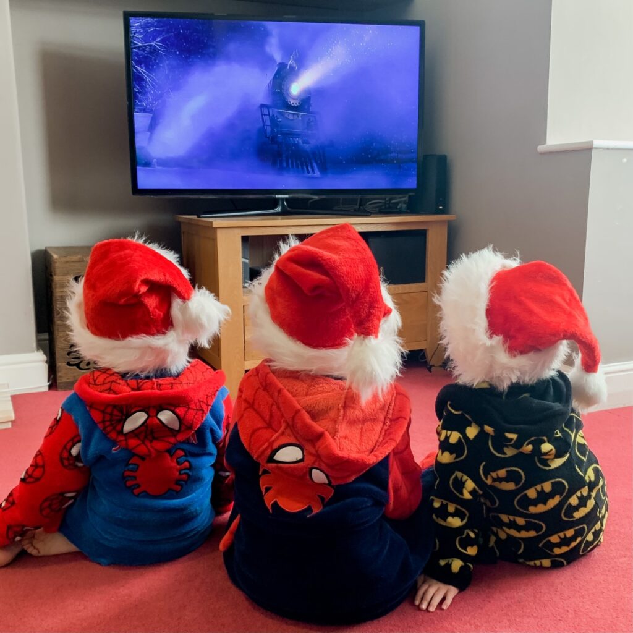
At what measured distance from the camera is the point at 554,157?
2.09 m

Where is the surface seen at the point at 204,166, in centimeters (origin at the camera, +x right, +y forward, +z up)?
(-43, 246, 57)

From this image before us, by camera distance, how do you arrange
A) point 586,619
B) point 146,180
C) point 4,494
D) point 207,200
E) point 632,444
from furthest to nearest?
point 207,200 → point 146,180 → point 632,444 → point 4,494 → point 586,619

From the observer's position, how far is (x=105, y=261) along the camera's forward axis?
1105mm

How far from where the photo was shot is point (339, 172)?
2.57m

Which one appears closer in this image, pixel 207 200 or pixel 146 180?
pixel 146 180

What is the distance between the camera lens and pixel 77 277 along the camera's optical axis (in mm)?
2252

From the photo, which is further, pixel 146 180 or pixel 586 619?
pixel 146 180

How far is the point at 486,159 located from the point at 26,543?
1.96 m

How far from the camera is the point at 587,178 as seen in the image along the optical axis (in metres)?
1.97

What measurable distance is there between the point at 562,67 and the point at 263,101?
1061mm

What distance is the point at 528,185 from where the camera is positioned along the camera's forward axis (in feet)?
7.27

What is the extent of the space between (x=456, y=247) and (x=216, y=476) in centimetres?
160

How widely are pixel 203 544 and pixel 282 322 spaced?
570 millimetres

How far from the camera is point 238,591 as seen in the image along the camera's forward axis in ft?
3.73

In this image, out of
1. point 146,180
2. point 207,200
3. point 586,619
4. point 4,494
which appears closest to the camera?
point 586,619

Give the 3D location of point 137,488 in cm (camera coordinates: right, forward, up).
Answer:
(-32, 115, -31)

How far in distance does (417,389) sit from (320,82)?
1.22 meters

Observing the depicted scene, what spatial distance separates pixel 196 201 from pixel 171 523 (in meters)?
1.91

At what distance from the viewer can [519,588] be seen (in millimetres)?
1151

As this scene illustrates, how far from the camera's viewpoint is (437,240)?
8.32 ft

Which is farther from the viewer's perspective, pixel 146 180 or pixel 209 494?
pixel 146 180

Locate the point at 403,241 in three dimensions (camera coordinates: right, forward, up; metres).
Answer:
(0.34, 2.53, 0.29)
